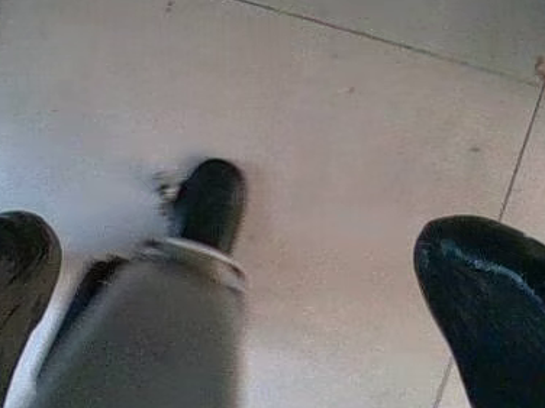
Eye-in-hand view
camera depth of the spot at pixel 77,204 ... 25 inches
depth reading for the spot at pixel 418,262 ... 4 inches
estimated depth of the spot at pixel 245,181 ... 25 inches
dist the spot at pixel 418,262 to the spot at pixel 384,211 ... 21 inches
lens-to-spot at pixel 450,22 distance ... 25 inches
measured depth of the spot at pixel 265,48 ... 24 inches
